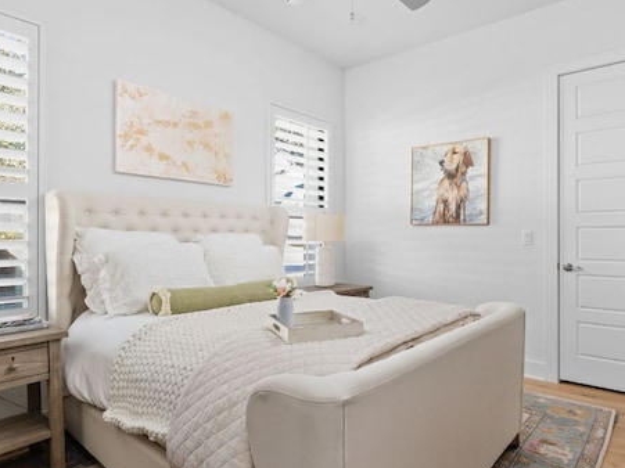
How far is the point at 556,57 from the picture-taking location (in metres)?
3.33

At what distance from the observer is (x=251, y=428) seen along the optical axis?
1199mm

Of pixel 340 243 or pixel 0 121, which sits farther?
pixel 340 243

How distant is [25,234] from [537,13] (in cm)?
391

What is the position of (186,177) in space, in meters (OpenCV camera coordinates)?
(-0.92, -0.41, 3.37)

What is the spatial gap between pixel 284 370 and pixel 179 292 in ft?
3.81

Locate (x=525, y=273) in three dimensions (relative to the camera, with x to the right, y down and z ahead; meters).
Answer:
(1.74, 0.32, 3.48)

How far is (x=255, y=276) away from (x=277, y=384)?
1874mm

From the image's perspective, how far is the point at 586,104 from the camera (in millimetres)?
3199

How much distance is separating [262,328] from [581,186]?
2.74 m

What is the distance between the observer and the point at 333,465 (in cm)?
107

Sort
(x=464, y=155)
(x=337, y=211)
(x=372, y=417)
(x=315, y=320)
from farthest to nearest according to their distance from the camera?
(x=337, y=211), (x=464, y=155), (x=315, y=320), (x=372, y=417)

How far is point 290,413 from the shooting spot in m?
1.11

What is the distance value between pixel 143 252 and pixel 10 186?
80cm

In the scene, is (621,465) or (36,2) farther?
(36,2)

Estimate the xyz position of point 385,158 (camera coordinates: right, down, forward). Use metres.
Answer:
(0.75, -0.76, 4.42)

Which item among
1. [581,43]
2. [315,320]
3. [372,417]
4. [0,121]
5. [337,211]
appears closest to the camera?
[372,417]

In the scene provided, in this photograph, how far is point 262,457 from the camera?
1.18 metres

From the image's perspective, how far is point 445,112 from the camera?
3.98 meters

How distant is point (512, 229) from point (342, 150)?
1.99 m

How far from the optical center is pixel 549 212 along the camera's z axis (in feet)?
11.0

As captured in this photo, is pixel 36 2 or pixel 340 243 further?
pixel 340 243

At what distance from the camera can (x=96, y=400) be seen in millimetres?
2023
